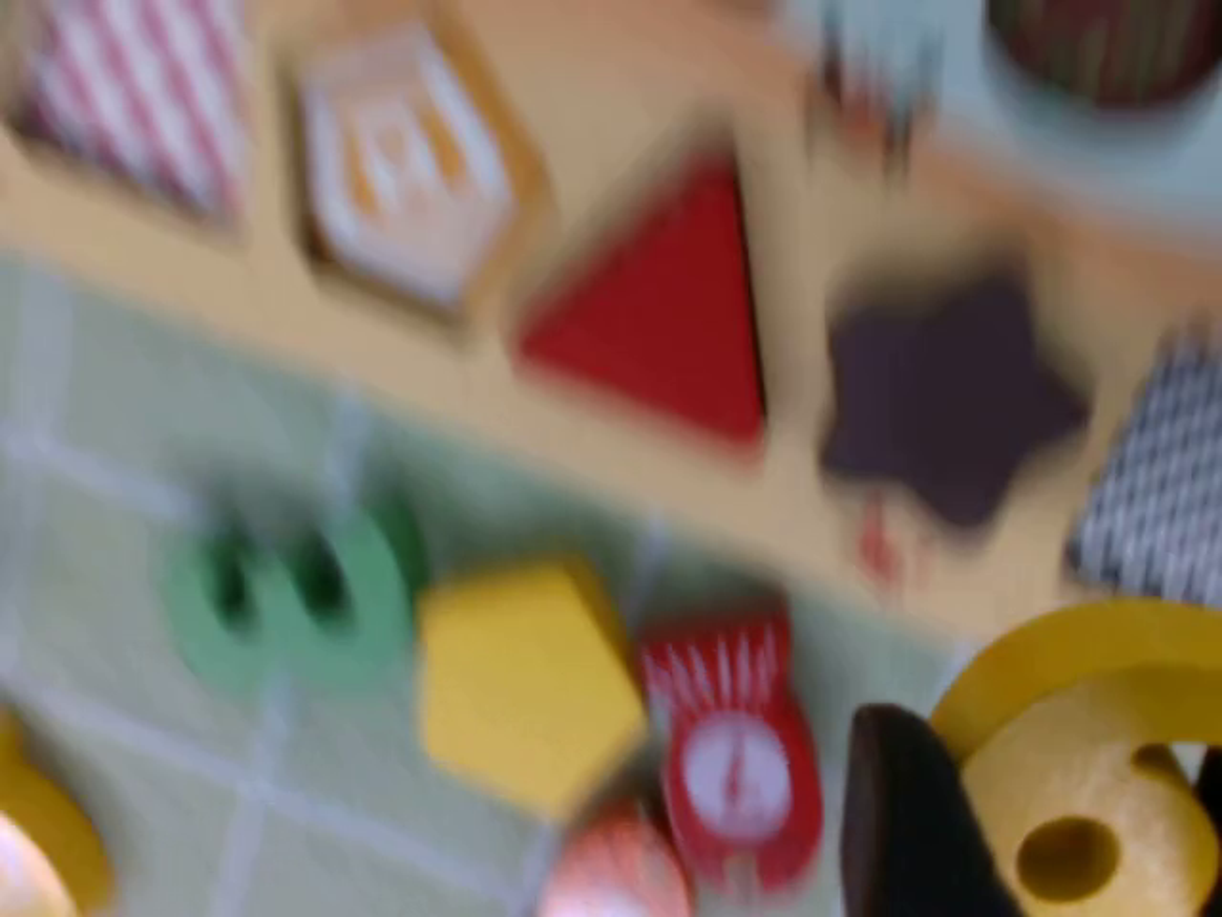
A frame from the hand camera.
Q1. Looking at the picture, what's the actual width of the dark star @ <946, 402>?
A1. roughly 33 mm

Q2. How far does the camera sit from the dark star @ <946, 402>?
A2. Somewhere near 160 mm.

